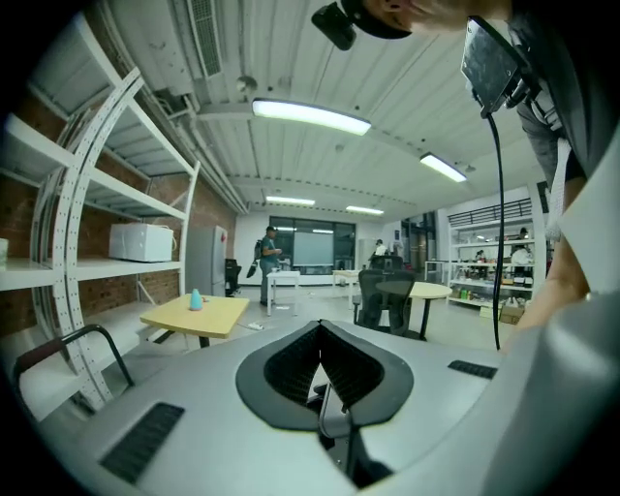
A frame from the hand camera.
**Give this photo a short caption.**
A wide-angle view across a brightly lit workspace.

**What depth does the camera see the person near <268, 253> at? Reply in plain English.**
Close to 302 centimetres.

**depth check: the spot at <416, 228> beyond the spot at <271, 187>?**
yep

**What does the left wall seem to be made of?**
Brick.

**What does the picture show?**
A fisheye view of a workshop-like room with shelves, tables, a dark office chair and a few people, seen over a grey device with a black-rimmed opening.

